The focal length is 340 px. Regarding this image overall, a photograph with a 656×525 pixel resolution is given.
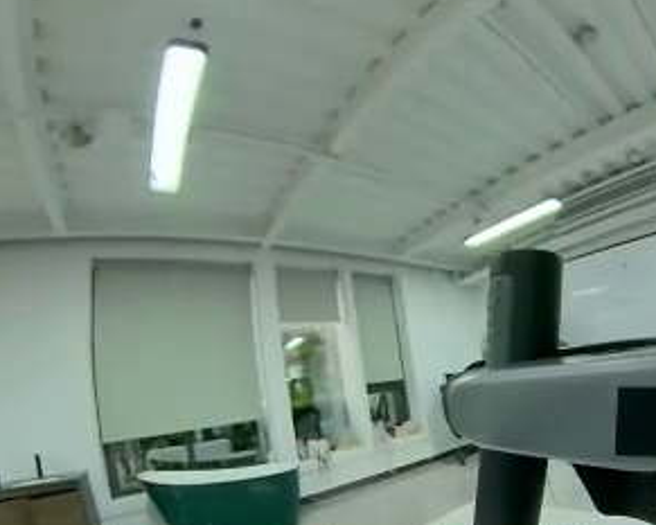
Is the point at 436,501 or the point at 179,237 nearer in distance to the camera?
the point at 436,501

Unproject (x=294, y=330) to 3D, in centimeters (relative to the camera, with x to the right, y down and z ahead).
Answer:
(-38.4, 72.1, 379.5)

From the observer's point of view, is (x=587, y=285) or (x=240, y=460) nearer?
(x=587, y=285)

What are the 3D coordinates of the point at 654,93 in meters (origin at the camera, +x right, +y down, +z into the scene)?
(2.208, -1.496, 1.829)

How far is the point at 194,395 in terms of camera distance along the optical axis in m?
3.121

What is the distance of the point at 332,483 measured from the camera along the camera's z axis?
10.250 ft

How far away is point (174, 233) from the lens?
3.313 meters

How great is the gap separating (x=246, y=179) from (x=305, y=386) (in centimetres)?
212.4

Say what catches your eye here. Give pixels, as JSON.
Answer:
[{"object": "black handle", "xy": [524, 309]}]

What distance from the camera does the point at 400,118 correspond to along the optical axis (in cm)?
248.2

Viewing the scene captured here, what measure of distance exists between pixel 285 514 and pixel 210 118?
9.618ft

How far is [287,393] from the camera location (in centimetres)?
340.3

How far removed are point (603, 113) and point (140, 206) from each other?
3.856 m

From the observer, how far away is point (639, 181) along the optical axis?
2.584m

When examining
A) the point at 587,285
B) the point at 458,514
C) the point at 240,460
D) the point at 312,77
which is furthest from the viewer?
the point at 240,460

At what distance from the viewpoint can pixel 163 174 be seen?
2.281m

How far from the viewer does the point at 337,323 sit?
406.3cm

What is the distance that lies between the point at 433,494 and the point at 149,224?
3.655 meters
